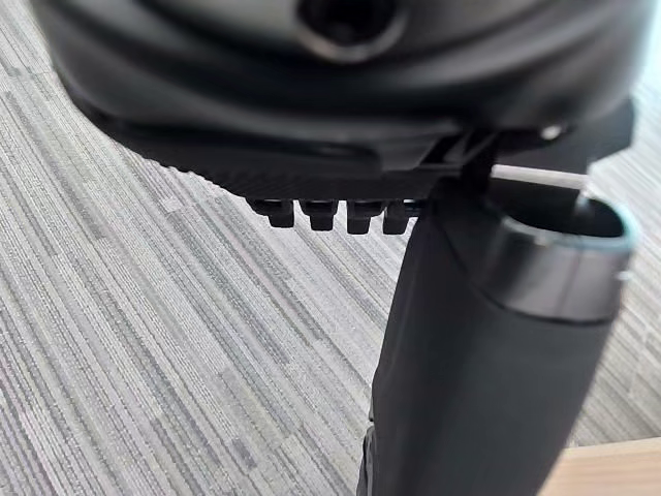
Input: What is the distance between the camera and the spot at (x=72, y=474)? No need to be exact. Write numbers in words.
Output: thirty-eight centimetres
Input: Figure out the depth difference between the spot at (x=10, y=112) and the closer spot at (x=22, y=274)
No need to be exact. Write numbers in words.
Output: thirteen centimetres
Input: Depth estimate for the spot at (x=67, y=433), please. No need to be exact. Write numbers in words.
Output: forty centimetres
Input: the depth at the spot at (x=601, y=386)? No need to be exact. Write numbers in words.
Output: seventy-two centimetres
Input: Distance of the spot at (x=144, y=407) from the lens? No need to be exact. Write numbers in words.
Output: forty-four centimetres
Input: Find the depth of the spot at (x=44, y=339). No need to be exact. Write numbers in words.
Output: forty-four centimetres
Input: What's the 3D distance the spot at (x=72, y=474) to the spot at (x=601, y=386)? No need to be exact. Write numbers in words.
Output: one hundred one centimetres
